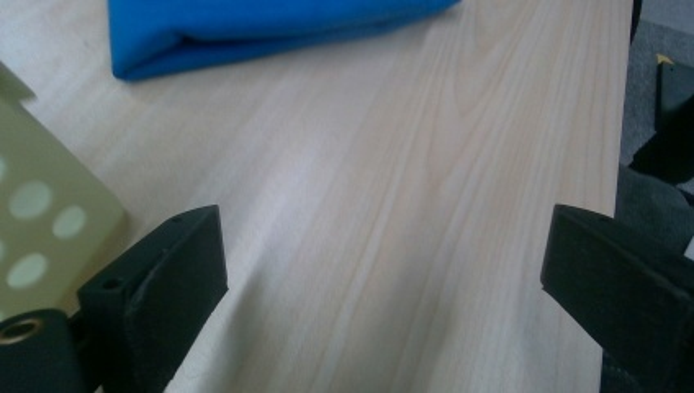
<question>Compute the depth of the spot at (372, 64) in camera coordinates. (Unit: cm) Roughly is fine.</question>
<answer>16</answer>
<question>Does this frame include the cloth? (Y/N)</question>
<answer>Y.</answer>
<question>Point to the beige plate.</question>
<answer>No beige plate visible.</answer>
